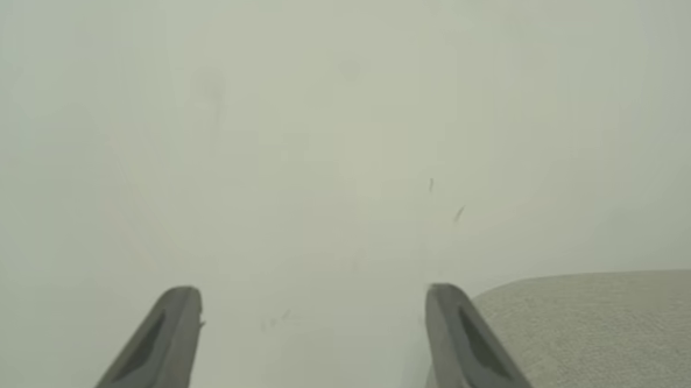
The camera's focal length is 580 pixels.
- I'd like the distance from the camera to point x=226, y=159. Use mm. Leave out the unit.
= 653
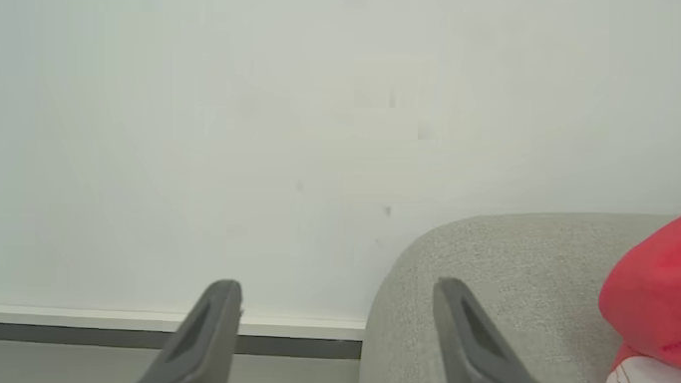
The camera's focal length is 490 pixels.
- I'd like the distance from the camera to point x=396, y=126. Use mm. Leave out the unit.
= 522
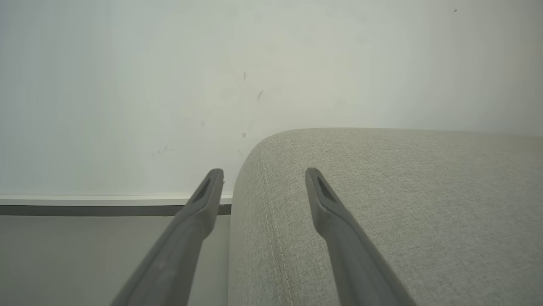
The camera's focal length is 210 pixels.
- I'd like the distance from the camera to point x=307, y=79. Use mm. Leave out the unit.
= 414
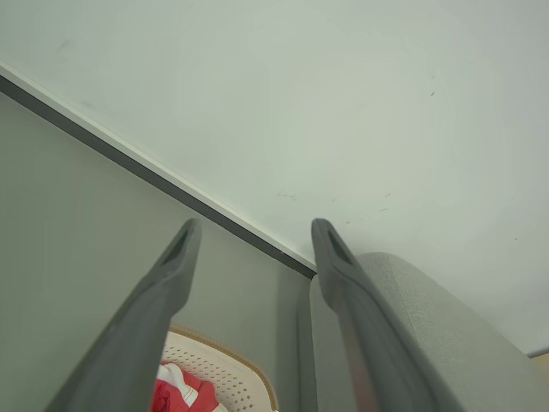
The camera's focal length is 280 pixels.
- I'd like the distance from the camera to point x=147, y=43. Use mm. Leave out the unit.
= 504
